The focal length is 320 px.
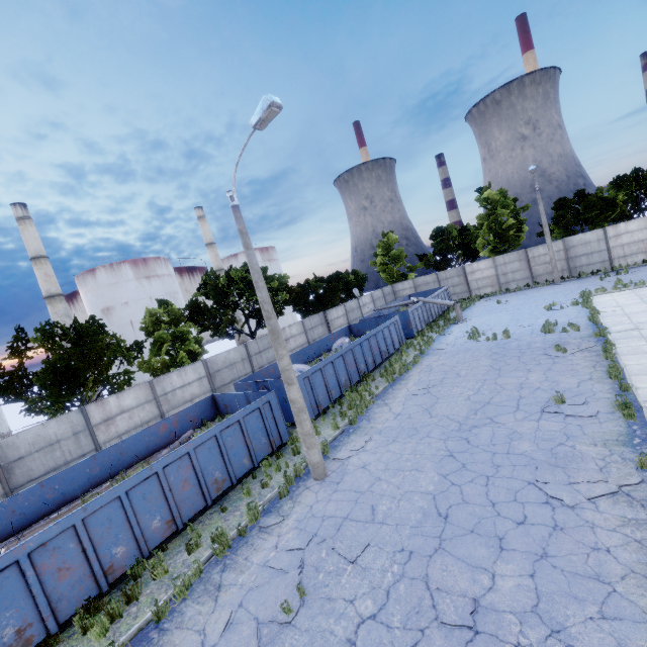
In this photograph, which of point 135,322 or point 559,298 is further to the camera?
point 135,322

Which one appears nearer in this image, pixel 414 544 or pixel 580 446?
pixel 414 544

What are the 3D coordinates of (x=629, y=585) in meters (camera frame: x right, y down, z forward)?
(4.61, 3.95, 4.88)

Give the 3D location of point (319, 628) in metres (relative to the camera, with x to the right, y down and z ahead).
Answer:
(-0.06, 5.26, 5.58)

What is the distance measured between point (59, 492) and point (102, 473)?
4.11 feet

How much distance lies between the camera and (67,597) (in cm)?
718

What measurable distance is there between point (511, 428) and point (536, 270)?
27357 millimetres

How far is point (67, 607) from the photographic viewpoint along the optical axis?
7.16 m

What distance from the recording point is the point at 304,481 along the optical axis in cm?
1014

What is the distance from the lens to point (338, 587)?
625 centimetres

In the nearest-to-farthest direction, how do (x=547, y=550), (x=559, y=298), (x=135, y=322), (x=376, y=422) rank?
(x=547, y=550) < (x=376, y=422) < (x=559, y=298) < (x=135, y=322)

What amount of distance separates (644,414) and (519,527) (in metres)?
5.32

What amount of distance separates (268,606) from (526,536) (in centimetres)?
514

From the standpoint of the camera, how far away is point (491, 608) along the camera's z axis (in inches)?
202

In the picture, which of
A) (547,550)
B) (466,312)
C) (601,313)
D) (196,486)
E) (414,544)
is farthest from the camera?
(466,312)

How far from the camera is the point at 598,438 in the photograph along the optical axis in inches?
322

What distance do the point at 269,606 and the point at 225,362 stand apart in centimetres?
1430

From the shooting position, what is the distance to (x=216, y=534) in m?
8.41

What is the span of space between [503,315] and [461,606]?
21.8 meters

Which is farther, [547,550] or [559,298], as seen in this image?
[559,298]

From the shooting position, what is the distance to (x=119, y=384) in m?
16.6

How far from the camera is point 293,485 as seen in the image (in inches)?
398

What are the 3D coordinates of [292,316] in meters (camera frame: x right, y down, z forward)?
(-6.56, -1.40, 68.81)
